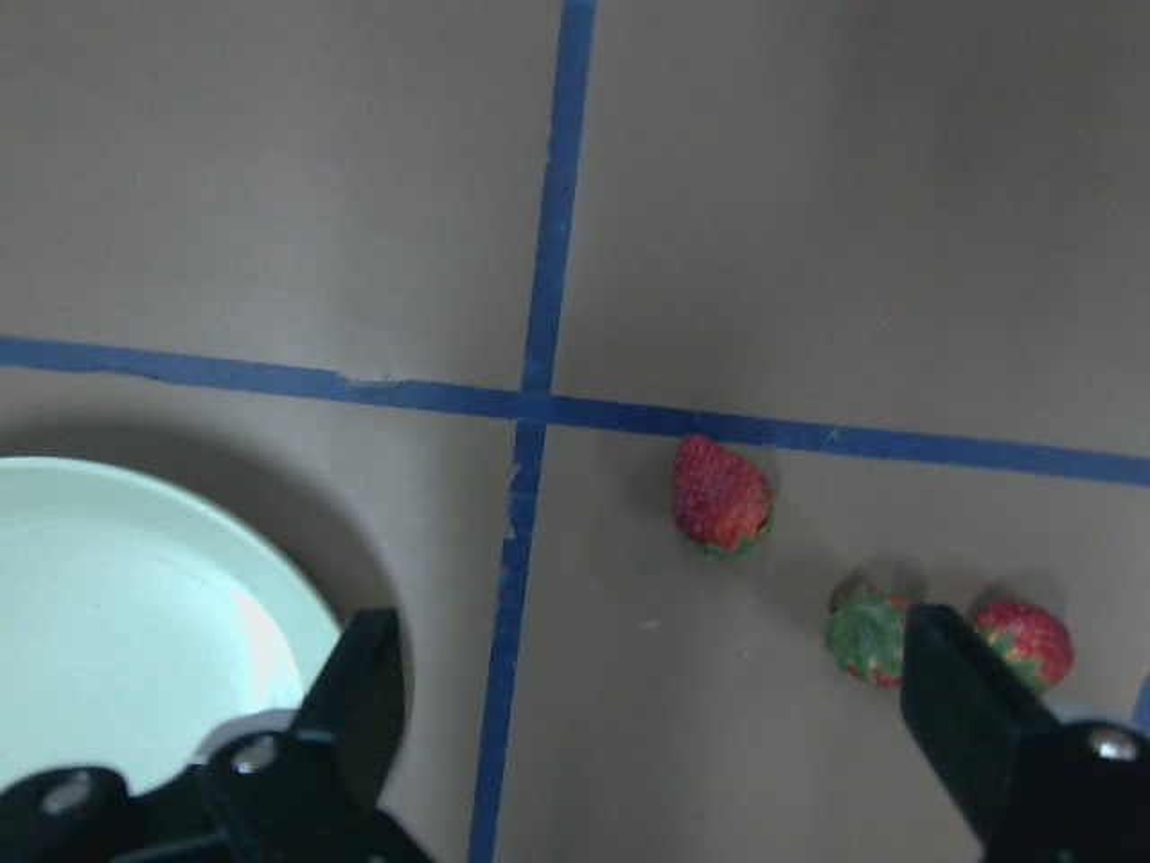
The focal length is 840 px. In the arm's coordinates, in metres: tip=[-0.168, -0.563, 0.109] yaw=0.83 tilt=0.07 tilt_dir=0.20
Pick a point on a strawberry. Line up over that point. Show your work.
Strawberry: pixel (721, 486)
Going straight down, the gripper lands at: (609, 453)
Error right in the picture ≈ 0.032 m
Error up in the picture ≈ -0.004 m
Picture right, in the arm's axes = (cos(yaw), sin(yaw)) = (cos(0.83), sin(0.83)) = (0.675, 0.738)
Picture up, in the arm's axes = (-sin(yaw), cos(yaw)) = (-0.738, 0.675)
Move = error right × picture right + error up × picture up = 0.032 × (0.675, 0.738) + (-0.004) × (-0.738, 0.675) = (0.025, 0.021) m
Target = tip + move = (-0.168, -0.563) + (0.025, 0.021) = (-0.143, -0.542) m
Length of the move = √(0.025² + 0.021²) = 0.033 m
Already lined up (within 0.02 m)? 0.033 ≥ 0.02, so no
